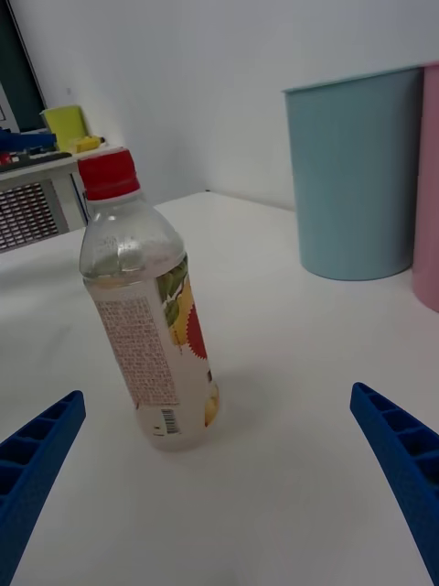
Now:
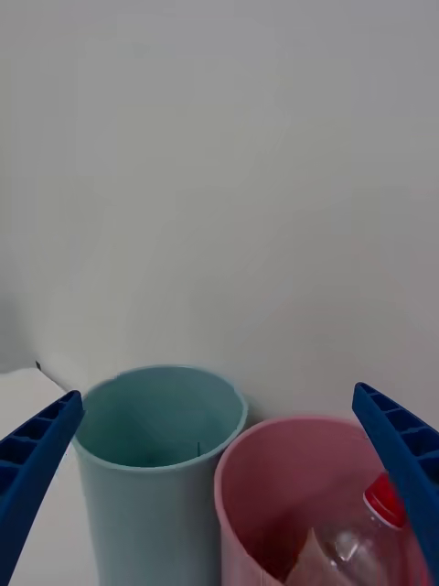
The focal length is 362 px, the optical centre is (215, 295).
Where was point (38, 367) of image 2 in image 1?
[208, 191]
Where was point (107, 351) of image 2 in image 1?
[278, 130]
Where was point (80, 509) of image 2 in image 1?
[270, 240]
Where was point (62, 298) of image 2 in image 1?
[232, 101]
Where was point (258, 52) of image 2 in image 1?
out of view
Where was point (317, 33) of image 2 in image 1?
out of view
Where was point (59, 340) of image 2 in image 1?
[229, 150]
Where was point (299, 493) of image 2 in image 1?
out of view
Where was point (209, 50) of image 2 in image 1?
out of view
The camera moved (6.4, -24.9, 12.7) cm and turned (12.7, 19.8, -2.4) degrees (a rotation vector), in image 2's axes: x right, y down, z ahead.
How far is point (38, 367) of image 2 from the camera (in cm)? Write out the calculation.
Match in image 1: (208, 191)
Lens distortion: small
With the camera's turn undone = (208, 191) rotated by (-12.7, -19.8, 2.4) degrees = (82, 268)
Shift in y = 268 - 367 = -99 px
Pixels from centre = 268 - 295 = -27 px
Depth = (focal length * move down - pixels from centre * move ahead) / shift = (362 * (-24.9) - (-27) * 12.7) / (-99) = (-9013.8 - (-342.9)) / (-99) = -8670.9 / (-99) = 87.6 cm
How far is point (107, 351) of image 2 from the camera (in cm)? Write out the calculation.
Match in image 1: (278, 130)
Lens distortion: small
With the camera's turn undone = (278, 130) rotated by (-12.7, -19.8, 2.4) degrees = (156, 220)
Shift in y = 220 - 351 = -131 px
Pixels from centre = 220 - 295 = -75 px
Depth = (focal length * move down - pixels from centre * move ahead) / shift = (362 * (-24.9) - (-75) * 12.7) / (-131) = (-9013.8 - (-952.5)) / (-131) = -8061.3 / (-131) = 61.5 cm
